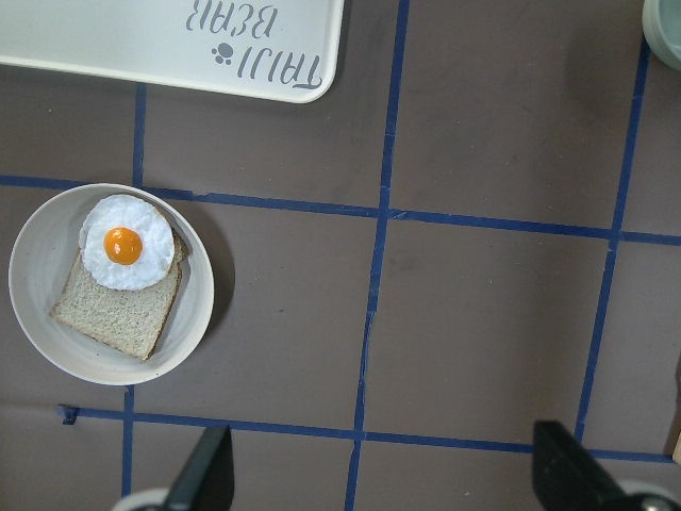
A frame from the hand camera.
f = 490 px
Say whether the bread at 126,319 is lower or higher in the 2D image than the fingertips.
higher
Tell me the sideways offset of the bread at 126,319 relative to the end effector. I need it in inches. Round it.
left: 9
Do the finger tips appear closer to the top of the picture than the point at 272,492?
yes
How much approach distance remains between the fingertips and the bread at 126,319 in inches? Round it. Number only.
13
